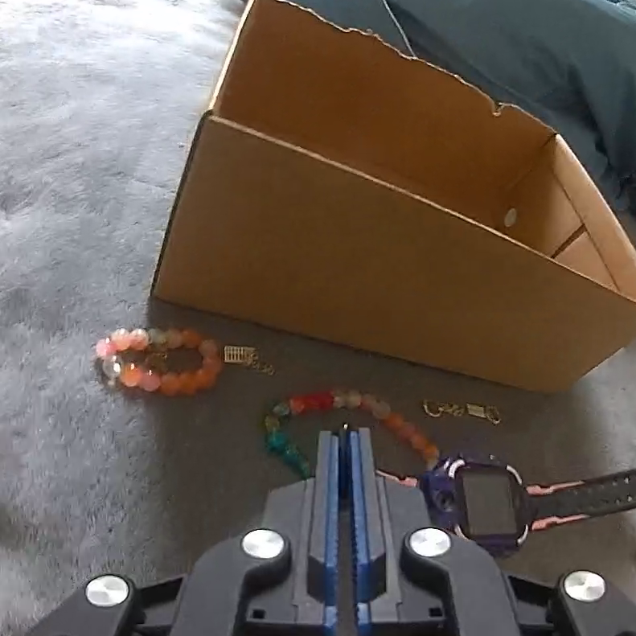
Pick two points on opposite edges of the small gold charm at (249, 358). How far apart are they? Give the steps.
Actual size ≈ 2.8 cm
Opposite edges: (222, 350), (273, 365)
Size in pixels = √((273 − 222)² + (365 − 350)²) = 53 px
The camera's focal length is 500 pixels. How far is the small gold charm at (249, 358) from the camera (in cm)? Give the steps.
Distance = focal length × actual size ÷ size in pixels = 500 × 2.8 ÷ 53 = 26.4 cm
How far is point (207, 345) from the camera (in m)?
0.25
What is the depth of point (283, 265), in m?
0.23
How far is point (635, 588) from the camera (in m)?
0.27
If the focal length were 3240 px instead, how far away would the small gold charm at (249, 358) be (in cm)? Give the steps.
Distance = focal length × actual size ÷ size in pixels = 3240 × 2.8 ÷ 53 = 171.2 cm
